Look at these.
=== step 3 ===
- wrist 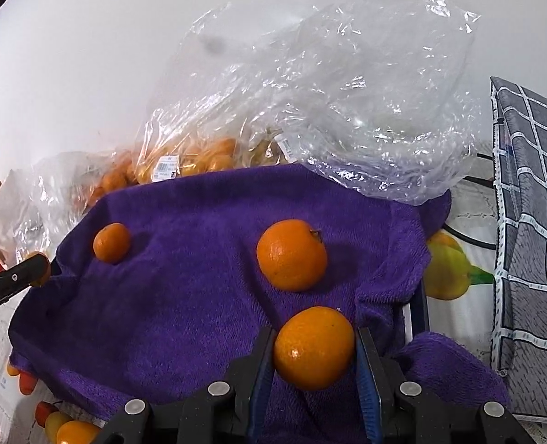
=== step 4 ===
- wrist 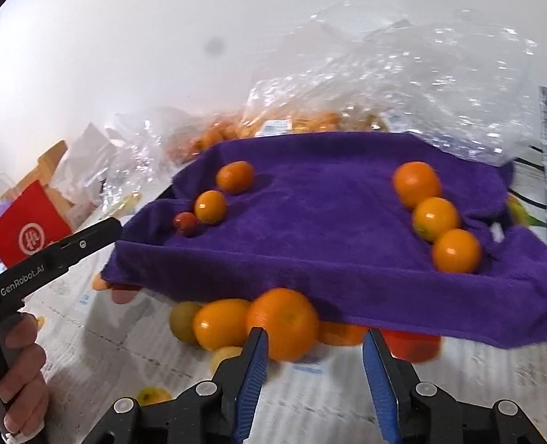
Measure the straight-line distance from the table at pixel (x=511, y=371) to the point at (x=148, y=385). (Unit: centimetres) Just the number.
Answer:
22.6
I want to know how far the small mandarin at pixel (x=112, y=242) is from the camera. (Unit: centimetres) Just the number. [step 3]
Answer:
23.4
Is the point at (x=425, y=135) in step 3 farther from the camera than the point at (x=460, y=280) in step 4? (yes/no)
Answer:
yes
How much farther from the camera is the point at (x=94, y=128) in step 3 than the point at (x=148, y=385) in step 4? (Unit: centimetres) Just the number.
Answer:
31.0
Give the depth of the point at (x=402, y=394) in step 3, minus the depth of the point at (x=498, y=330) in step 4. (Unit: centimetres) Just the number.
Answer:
-4.5
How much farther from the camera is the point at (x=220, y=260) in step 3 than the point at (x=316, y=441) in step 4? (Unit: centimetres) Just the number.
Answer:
10.2
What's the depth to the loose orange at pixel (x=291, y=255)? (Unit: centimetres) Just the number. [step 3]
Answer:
14.9
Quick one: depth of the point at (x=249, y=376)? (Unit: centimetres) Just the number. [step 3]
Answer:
8.0
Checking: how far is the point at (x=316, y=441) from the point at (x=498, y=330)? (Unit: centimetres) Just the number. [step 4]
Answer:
11.6
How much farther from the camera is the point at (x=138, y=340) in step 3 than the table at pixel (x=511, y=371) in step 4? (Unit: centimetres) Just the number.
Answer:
7.1
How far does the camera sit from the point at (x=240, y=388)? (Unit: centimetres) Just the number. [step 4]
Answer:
7.4
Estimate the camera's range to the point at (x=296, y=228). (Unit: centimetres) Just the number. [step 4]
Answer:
23.6
